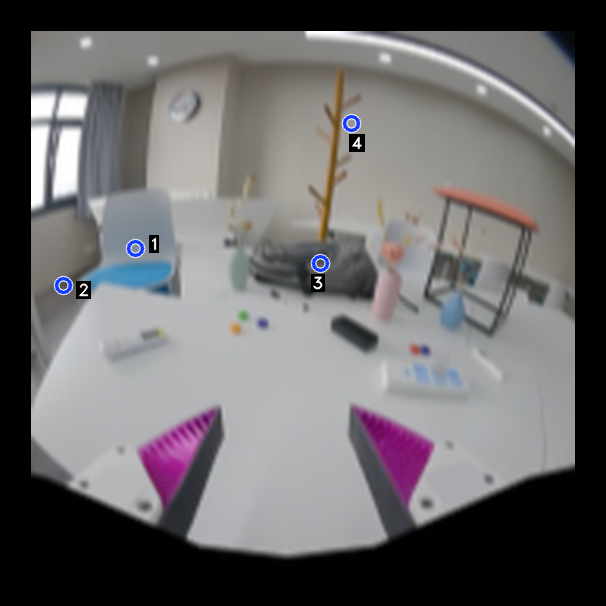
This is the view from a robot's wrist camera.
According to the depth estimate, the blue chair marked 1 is 1.19 meters from the camera.
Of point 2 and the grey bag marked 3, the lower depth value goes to the grey bag marked 3.
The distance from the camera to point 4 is 2.47 meters.
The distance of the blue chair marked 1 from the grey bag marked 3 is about 0.95 meters.
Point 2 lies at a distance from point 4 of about 3.74 meters.
